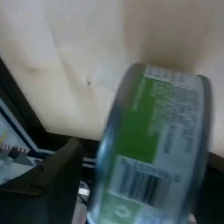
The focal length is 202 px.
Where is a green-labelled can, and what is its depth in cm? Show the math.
Pixel: (157, 149)
Edge pixels: (101, 141), (207, 160)
Apparent size = √((207 − 101)² + (160 − 141)²) = 108 px
Actual size ≈ 3.7 cm
Distance from the camera = focal length × actual size ÷ apparent size = 202 × 3.7 ÷ 108 = 6.9 cm
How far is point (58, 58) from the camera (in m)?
0.131
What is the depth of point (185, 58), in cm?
10.6
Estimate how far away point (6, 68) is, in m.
0.152
